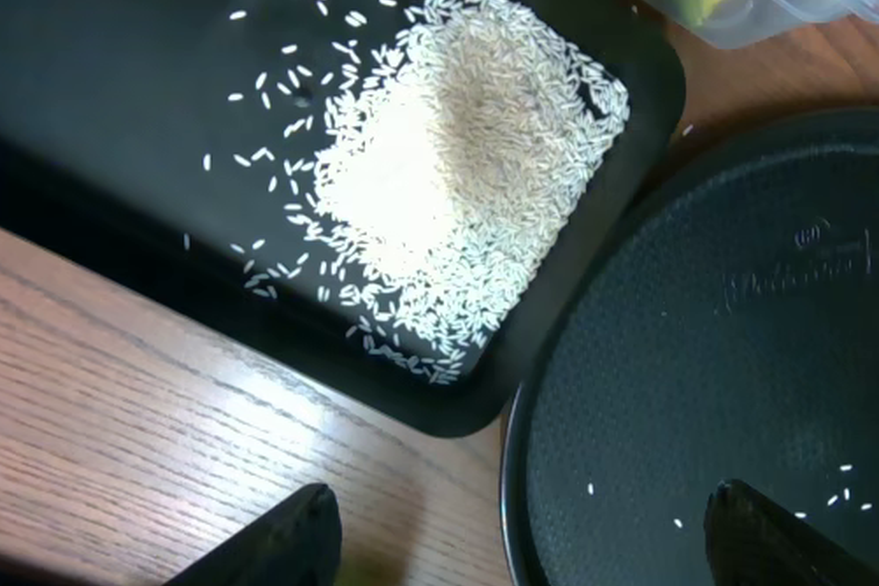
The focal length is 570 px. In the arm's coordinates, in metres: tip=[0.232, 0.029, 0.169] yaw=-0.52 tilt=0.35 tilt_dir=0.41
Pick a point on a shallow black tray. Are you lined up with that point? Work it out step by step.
Shallow black tray: pixel (102, 72)
Where the gripper would land: (442, 315)
Gap right in the picture ≈ -0.132 m
Gap up in the picture ≈ 0.102 m
Picture right, in the arm's axes = (cos(yaw), sin(yaw)) = (cos(-0.52), sin(-0.52)) = (0.868, -0.497)
Picture up, in the arm's axes = (-sin(yaw), cos(yaw)) = (0.497, 0.868)
Move = gap right × picture right + gap up × picture up = -0.132 × (0.868, -0.497) + 0.102 × (0.497, 0.868) = (-0.064, 0.154) m
Target = tip + move = (0.232, 0.029) + (-0.064, 0.154) = (0.168, 0.183) m
Distance to move = √((-0.064)² + 0.154²) = 0.167 m
Lined up (within 0.02 m)? 0.167 ≥ 0.02, so no
